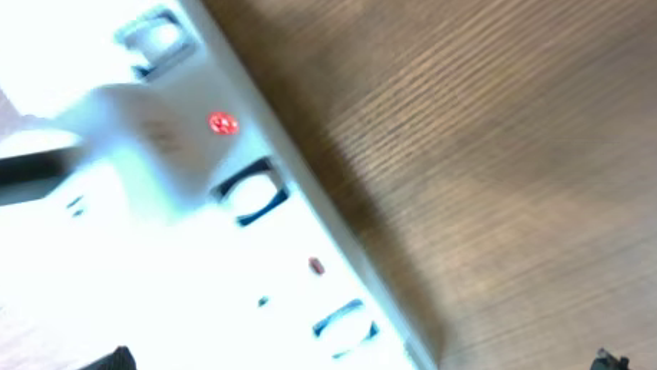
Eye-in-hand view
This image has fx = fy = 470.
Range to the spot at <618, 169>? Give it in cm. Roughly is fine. Looks like 13 cm.
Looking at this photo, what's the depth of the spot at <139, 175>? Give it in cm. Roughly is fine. That's 12 cm.
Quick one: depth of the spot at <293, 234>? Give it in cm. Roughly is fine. 15 cm from the camera.
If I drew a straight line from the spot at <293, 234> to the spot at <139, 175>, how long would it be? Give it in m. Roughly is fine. I get 0.05 m.
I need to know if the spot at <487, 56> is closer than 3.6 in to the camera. no
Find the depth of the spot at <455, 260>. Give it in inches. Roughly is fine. Close to 6 in.
